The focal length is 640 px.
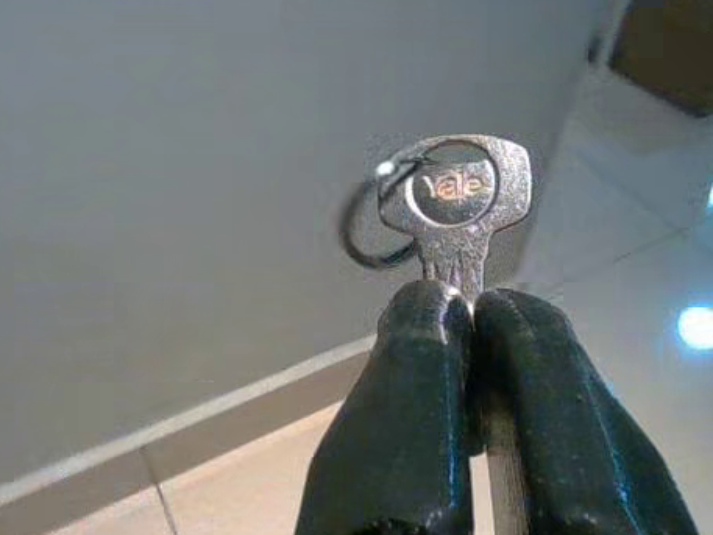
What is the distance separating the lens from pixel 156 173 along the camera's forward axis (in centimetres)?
55.4

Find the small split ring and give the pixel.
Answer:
[372, 219]

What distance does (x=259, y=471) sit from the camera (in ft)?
2.74

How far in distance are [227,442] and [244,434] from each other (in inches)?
0.92

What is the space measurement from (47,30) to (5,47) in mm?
29

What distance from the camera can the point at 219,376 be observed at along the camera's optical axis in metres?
0.79

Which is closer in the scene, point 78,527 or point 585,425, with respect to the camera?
point 585,425

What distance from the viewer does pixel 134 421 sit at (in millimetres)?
767

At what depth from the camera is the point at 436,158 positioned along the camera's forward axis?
12.2 cm

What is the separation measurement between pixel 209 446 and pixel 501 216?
2.588 ft

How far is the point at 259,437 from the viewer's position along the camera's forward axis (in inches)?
34.26

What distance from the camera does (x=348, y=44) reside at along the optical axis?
1.839ft

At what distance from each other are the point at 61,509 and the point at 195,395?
0.20m

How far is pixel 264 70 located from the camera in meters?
0.54

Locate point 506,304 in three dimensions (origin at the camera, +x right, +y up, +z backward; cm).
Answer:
(2.1, -0.5, -8.6)

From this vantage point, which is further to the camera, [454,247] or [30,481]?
[30,481]

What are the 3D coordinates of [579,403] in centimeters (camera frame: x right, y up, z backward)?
(2.4, -1.4, -6.5)

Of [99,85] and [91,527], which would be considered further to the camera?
[91,527]

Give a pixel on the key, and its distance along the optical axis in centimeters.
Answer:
(461,203), 11.7 centimeters
